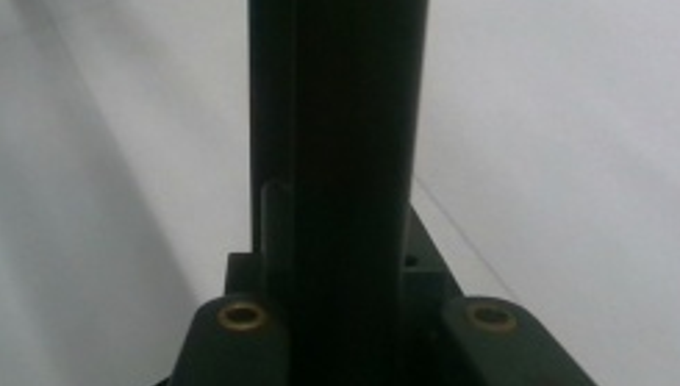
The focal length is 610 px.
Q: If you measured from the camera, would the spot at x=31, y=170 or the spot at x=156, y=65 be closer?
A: It looks like the spot at x=31, y=170 is nearer.
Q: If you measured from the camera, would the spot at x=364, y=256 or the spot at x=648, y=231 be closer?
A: It looks like the spot at x=364, y=256 is nearer.
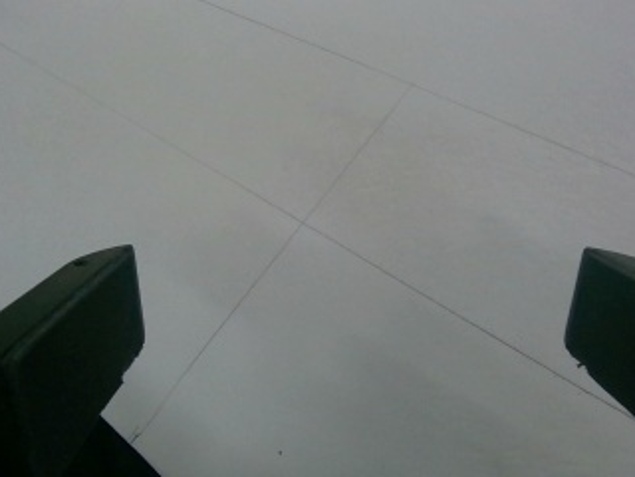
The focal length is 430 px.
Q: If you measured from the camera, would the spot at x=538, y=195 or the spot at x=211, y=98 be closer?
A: It looks like the spot at x=538, y=195 is nearer.
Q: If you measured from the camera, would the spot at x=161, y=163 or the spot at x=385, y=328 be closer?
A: It looks like the spot at x=385, y=328 is nearer.
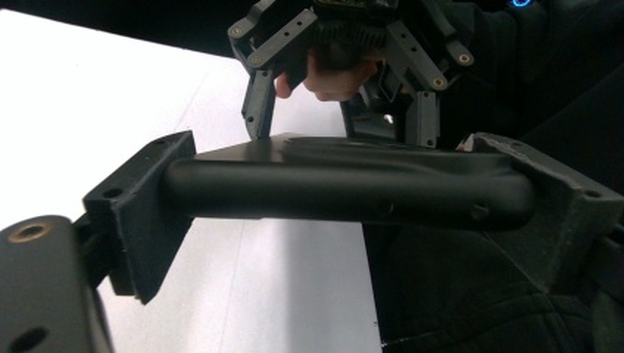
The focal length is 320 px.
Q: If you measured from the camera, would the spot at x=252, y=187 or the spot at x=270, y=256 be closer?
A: It looks like the spot at x=252, y=187 is nearer.
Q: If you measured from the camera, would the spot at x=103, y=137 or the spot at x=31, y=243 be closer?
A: It looks like the spot at x=31, y=243 is nearer.
